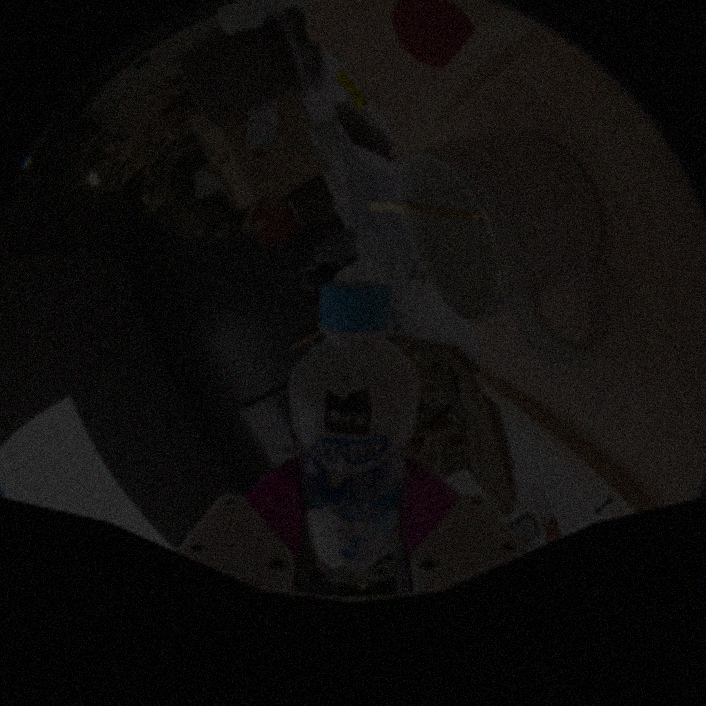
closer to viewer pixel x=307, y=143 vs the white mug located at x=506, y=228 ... white mug located at x=506, y=228
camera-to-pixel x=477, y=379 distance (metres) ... 0.31
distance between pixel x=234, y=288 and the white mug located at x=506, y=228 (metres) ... 2.47
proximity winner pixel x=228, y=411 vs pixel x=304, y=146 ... pixel x=304, y=146
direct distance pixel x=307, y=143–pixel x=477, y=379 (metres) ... 0.66
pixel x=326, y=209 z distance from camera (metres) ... 1.49
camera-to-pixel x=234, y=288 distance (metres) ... 2.22
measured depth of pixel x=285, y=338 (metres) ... 2.34
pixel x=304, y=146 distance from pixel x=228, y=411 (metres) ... 2.46
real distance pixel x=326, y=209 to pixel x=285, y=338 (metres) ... 1.21
